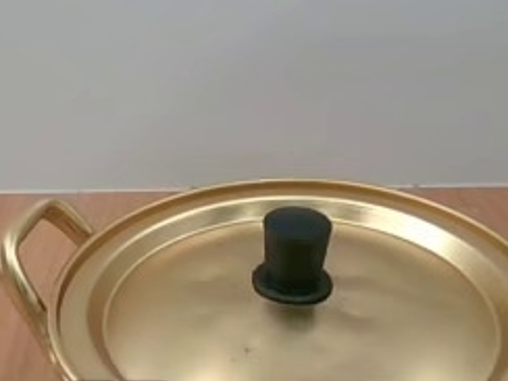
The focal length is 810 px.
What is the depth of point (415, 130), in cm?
48.2
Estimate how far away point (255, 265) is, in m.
0.288
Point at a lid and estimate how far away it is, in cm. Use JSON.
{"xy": [340, 329], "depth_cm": 25.4}
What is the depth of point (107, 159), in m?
0.492
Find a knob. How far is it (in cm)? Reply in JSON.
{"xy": [288, 277], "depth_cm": 26.5}
